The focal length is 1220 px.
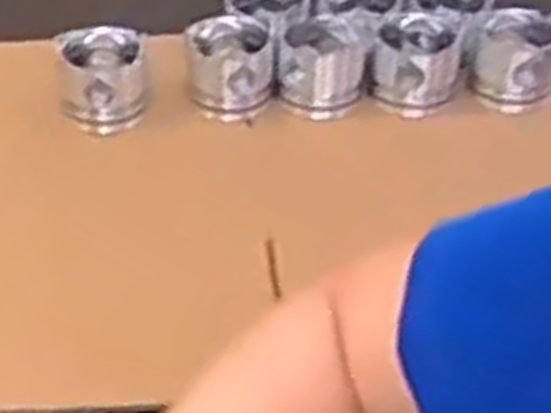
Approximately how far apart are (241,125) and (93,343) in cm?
31.6

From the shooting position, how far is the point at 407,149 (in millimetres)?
1329

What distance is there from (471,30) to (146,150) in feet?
1.21

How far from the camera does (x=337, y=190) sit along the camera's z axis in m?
1.35

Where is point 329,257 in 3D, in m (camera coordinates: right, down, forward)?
(0.060, 0.057, 1.382)

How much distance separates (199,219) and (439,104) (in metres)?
0.29

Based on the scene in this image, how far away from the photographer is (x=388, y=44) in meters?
1.29

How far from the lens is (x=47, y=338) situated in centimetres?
139.7

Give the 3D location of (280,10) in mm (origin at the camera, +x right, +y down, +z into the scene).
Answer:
(6, -221, 1385)

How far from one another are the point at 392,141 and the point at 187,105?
0.22m

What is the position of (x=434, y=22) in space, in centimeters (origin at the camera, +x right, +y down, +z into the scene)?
(16.8, -19.6, 132.6)

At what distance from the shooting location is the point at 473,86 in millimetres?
1295

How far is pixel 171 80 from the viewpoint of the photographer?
1.27 metres

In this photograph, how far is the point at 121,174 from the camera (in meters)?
1.33

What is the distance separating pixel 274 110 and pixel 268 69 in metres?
0.05

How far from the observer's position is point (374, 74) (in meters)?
1.30

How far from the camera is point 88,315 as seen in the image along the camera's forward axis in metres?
1.40

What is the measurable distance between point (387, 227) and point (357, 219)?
0.113ft
